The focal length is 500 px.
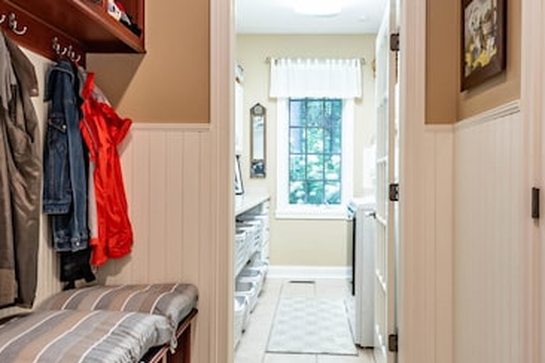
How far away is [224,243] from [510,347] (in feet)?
4.13

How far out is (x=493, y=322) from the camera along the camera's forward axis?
1.76 meters

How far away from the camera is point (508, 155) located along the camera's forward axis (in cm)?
161

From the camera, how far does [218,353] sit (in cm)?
237

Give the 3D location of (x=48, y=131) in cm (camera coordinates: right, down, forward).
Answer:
(-86, -19, 199)

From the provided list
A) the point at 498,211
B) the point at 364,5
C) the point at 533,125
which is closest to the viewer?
the point at 533,125

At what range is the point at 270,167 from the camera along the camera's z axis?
5512 mm

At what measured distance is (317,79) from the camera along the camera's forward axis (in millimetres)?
5333

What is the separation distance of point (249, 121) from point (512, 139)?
4.07m

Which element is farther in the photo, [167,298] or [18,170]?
[167,298]

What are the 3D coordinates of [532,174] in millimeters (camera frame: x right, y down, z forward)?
(761, -20, 1444)

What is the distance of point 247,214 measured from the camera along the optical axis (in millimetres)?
4380

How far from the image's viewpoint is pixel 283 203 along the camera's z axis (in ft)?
18.1

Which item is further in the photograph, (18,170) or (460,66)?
(460,66)

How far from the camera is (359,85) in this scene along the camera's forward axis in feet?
17.4

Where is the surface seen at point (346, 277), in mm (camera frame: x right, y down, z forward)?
(784, 1010, 5306)

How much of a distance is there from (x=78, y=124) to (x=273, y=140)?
3.55 meters

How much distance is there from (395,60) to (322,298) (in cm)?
270

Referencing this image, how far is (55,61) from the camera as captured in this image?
2.13 metres

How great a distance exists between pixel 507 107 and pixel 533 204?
0.35 meters

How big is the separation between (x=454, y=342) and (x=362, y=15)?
130 inches

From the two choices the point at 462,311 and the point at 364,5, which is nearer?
the point at 462,311

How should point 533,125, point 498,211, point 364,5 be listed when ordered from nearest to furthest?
point 533,125 < point 498,211 < point 364,5
